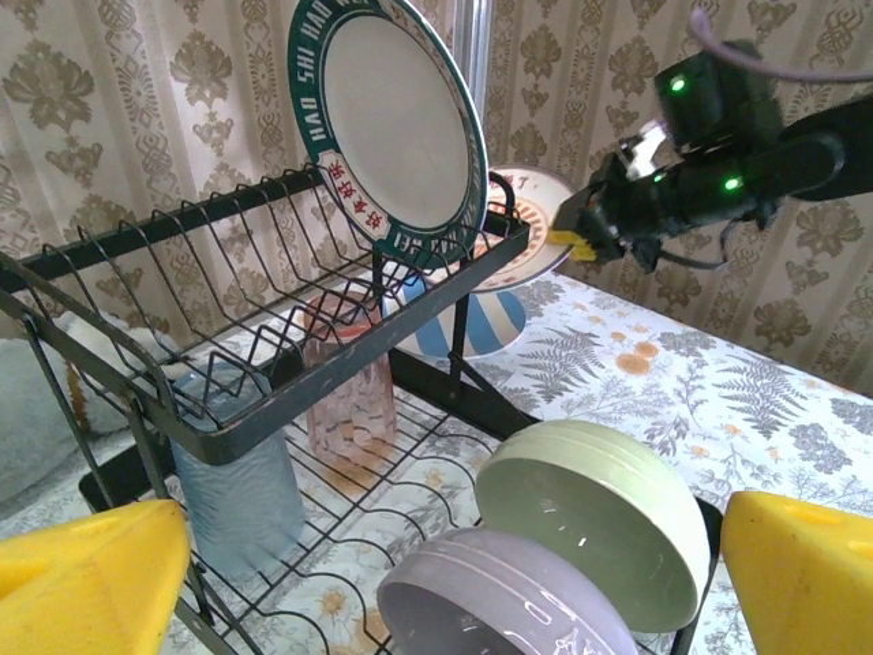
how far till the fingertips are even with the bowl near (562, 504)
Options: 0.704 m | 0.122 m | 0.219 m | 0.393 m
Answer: 0.219 m
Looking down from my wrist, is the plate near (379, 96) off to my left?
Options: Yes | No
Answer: Yes
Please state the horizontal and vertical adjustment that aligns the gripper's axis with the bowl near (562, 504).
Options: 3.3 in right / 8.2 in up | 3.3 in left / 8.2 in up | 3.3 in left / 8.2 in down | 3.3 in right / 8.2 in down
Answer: 3.3 in right / 8.2 in down
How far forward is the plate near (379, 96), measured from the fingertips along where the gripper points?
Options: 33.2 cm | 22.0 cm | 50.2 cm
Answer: 33.2 cm
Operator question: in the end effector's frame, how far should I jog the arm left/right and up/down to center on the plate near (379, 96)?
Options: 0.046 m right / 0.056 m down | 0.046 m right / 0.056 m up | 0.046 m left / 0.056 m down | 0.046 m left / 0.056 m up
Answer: 0.046 m left / 0.056 m up
